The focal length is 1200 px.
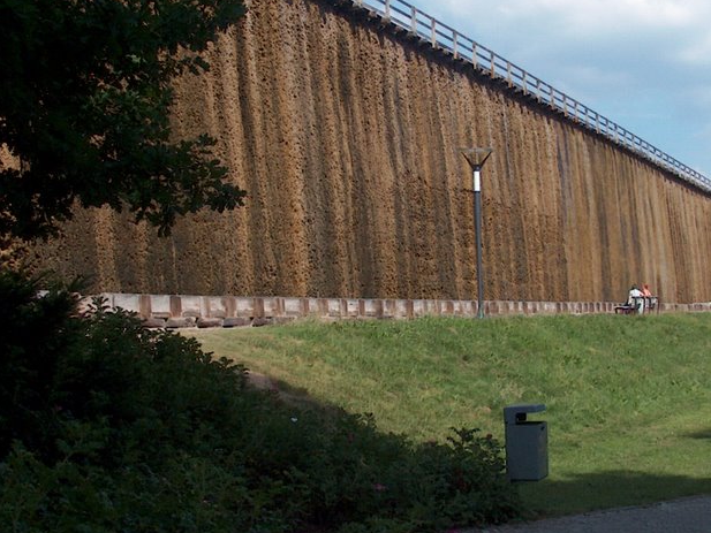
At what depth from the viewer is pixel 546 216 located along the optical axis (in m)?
59.4

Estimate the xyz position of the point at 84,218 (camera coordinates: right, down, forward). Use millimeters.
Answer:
(-5909, -1062, 26604)

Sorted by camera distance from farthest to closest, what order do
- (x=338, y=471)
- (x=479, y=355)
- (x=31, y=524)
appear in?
1. (x=479, y=355)
2. (x=338, y=471)
3. (x=31, y=524)

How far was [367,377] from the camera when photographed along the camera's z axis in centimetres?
2383

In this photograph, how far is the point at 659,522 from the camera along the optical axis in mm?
12331

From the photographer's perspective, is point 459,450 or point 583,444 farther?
point 583,444

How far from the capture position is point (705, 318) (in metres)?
57.6

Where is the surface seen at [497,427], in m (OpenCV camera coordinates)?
(2.78, 3.16, 23.50)

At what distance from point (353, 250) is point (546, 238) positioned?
22515 mm

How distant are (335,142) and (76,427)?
3127 centimetres

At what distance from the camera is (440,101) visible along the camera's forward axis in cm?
4839

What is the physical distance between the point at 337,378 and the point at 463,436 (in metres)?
9.27

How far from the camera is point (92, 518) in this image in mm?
6459

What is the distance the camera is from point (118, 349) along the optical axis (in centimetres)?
1304

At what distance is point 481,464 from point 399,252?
97.3 ft

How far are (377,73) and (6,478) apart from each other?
36977 millimetres

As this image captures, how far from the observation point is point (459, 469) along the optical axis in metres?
13.1

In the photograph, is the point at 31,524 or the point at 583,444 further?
the point at 583,444

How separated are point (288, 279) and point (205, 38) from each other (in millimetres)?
23674

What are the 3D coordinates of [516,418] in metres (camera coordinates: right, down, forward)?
(1.75, 1.65, 13.03)

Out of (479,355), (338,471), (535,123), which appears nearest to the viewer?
(338,471)

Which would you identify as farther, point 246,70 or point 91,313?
point 246,70

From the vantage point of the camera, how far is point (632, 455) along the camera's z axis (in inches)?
779
